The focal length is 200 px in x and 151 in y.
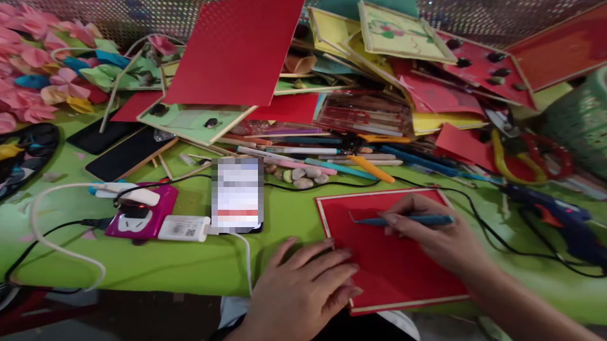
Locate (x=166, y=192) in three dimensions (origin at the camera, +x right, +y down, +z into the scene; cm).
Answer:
(-19.2, 4.2, 25.6)

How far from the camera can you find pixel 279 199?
304mm

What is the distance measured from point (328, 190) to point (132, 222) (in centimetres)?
27.7

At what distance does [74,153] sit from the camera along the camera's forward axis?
0.298 meters

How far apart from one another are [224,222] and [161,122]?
0.799 ft

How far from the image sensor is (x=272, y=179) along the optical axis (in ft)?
1.049

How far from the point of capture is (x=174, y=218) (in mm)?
242

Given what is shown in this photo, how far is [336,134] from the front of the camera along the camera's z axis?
0.362m

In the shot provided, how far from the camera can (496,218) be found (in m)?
0.349

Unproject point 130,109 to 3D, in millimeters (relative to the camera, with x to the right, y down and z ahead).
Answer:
(-333, -156, 346)

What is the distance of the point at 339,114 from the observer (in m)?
0.377

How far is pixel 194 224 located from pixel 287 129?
25.3cm

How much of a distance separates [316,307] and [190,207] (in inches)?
8.73

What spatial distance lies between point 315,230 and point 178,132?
0.916 feet

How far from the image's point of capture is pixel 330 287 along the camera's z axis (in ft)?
0.707

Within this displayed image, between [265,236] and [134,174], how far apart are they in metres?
0.249

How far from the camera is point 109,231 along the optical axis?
8.60 inches

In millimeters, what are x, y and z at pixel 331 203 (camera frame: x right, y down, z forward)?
(41, 65, 312)
